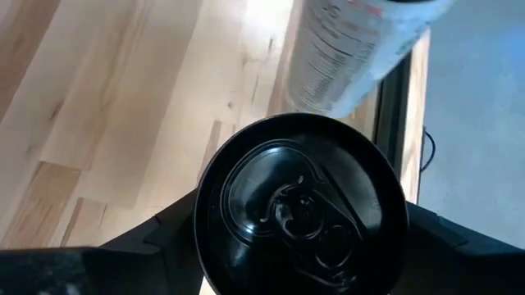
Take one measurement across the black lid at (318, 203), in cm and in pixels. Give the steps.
Actual size ≈ 5.3 cm
Endpoints: (196, 203), (404, 203)
Size in the image = 404 - 196 = 208 px
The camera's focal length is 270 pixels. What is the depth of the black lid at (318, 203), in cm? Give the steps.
Depth = focal length · actual size / size in the image = 270 · 5.3 / 208 = 6.9 cm
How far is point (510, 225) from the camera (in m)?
1.066
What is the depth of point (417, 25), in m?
0.095
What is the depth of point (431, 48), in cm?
125.0
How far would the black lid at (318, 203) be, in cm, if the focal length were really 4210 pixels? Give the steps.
Depth = focal length · actual size / size in the image = 4210 · 5.3 / 208 = 107.3 cm
